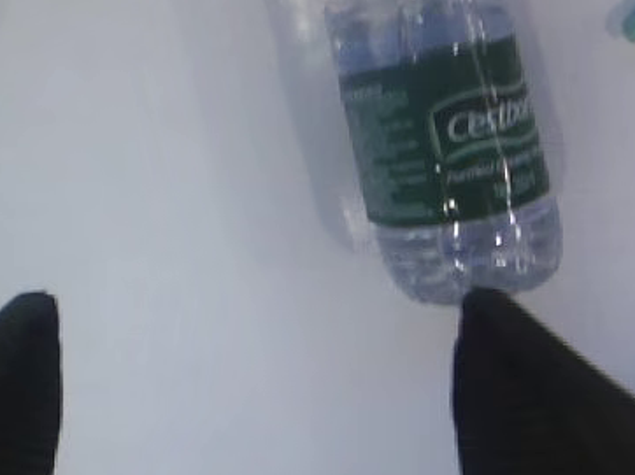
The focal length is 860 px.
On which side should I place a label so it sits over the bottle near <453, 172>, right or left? right
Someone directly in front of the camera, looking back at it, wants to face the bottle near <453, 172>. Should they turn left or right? left
